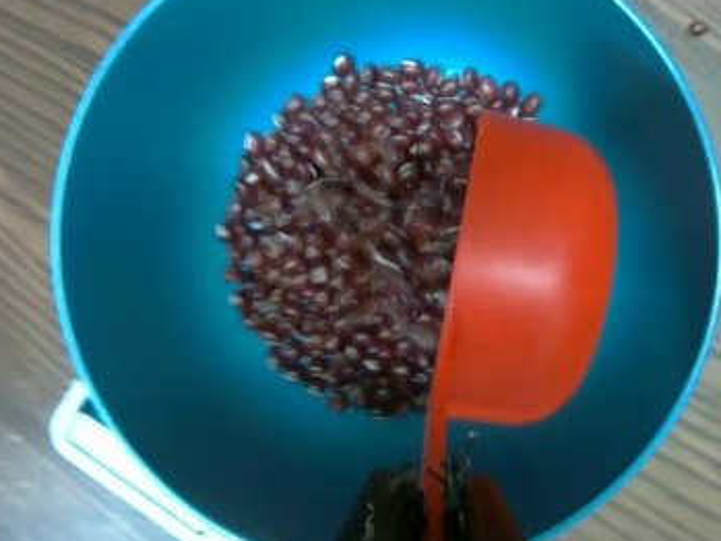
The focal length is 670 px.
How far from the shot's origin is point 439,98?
0.695 ft

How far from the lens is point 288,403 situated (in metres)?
0.22

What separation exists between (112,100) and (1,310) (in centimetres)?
15.2

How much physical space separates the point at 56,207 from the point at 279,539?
0.10 m

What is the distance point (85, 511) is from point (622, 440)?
224mm

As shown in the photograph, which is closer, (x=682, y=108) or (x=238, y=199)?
(x=682, y=108)

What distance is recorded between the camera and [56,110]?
0.28m

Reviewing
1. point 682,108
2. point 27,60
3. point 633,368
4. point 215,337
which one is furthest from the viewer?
point 27,60

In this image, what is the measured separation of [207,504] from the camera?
0.579 feet

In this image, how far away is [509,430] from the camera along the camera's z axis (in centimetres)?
20.6

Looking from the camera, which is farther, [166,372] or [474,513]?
[166,372]

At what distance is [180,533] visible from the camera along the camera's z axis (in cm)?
26.9

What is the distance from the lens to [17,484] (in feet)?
0.97

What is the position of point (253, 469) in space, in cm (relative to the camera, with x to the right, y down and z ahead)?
(-3.0, 5.6, 19.6)

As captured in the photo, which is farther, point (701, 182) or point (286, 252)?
point (286, 252)

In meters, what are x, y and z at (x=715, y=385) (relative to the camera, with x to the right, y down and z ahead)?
(0.140, 0.045, 0.248)

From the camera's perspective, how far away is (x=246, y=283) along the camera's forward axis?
0.738 ft

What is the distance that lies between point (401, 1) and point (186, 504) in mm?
150

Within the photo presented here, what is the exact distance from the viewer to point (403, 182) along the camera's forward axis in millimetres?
212

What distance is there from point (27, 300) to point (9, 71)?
0.304 feet

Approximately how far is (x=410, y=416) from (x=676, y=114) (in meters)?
0.12

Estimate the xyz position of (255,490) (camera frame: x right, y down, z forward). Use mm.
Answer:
(-28, 60, 190)

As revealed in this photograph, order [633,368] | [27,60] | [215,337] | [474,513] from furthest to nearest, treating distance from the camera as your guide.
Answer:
[27,60]
[215,337]
[633,368]
[474,513]
